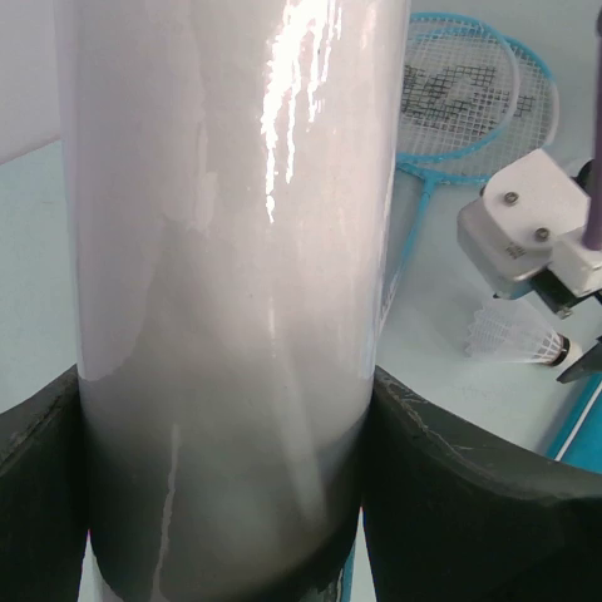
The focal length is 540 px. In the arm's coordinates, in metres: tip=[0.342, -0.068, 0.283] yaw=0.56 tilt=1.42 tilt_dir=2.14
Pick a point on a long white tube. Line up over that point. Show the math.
Long white tube: pixel (232, 97)
Going straight down, the gripper lands at: (227, 367)
Offset right in the image ~ 0.008 m
Offset up in the image ~ 0.003 m
Image right, in the arm's axes = (cos(yaw), sin(yaw)) = (cos(0.56), sin(0.56)) = (0.847, 0.531)
Image up, in the arm's axes = (-sin(yaw), cos(yaw)) = (-0.531, 0.847)
Move = offset right * image right + offset up * image up = 0.008 * (0.847, 0.531) + 0.003 * (-0.531, 0.847) = (0.005, 0.007) m
Target = tip + move = (0.342, -0.068) + (0.005, 0.007) = (0.347, -0.061) m
Distance to move = sqrt(0.005**2 + 0.007**2) = 0.009 m
Lined up before moving (within 0.02 m)? 0.009 < 0.02, so yes
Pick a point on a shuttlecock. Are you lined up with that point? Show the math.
Shuttlecock: pixel (513, 337)
Going straight down, the gripper lands at: (227, 367)
Offset right in the image ~ 0.213 m
Offset up in the image ~ 0.138 m
Image right, in the arm's axes = (cos(yaw), sin(yaw)) = (cos(0.56), sin(0.56)) = (0.847, 0.531)
Image up, in the arm's axes = (-sin(yaw), cos(yaw)) = (-0.531, 0.847)
Move = offset right * image right + offset up * image up = 0.213 * (0.847, 0.531) + 0.138 * (-0.531, 0.847) = (0.107, 0.230) m
Target = tip + move = (0.342, -0.068) + (0.107, 0.230) = (0.449, 0.162) m
Distance to move = sqrt(0.107**2 + 0.230**2) = 0.254 m
Lined up (within 0.02 m)? 0.254 >= 0.02, so no
